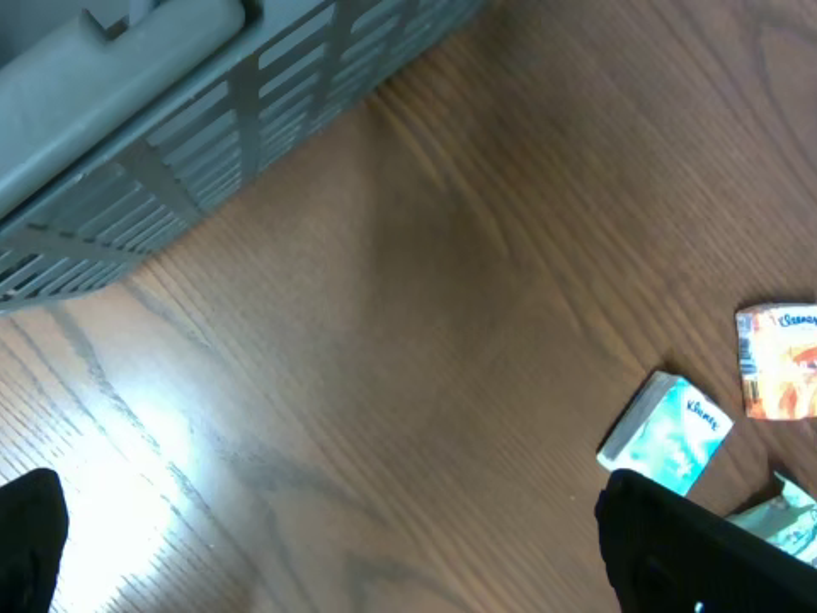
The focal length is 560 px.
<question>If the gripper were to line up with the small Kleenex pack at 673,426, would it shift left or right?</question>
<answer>right</answer>
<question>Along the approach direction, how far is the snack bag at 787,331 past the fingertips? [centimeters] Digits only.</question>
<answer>24.1</answer>
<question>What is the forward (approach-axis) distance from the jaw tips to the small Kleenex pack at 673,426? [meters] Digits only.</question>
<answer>0.208</answer>
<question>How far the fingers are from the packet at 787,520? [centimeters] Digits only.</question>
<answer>41.1</answer>
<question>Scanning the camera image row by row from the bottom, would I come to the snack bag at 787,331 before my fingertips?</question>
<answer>no</answer>
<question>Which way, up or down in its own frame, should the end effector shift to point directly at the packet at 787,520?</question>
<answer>down</answer>
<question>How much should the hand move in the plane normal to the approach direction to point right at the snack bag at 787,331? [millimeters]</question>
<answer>297 right, then 97 down</answer>
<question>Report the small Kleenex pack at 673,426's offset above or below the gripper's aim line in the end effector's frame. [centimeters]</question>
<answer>14.8 down</answer>
